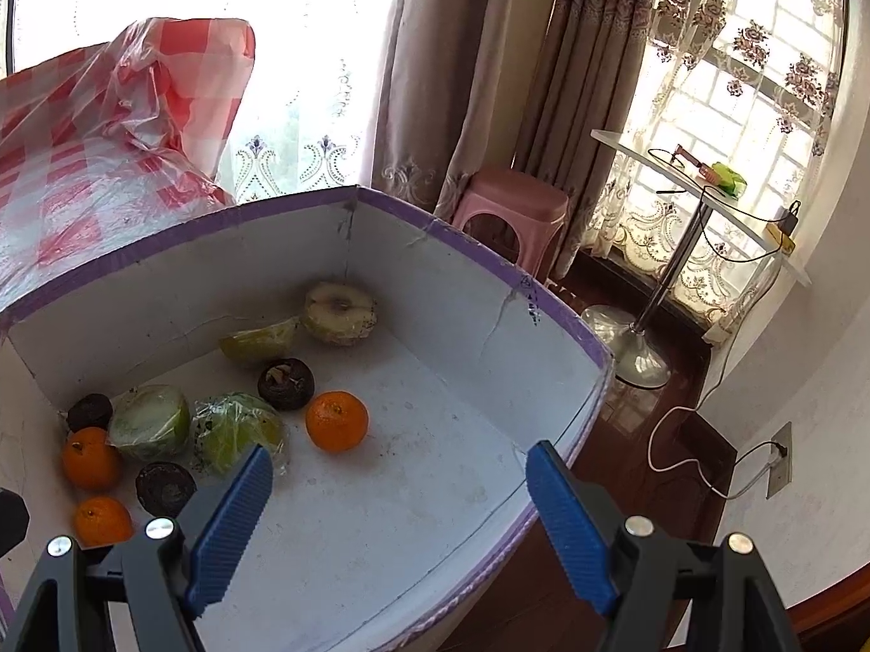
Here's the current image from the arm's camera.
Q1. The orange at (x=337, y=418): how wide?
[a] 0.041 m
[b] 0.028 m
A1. a

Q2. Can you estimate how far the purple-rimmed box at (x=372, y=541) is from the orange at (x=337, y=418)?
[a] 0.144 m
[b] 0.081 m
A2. b

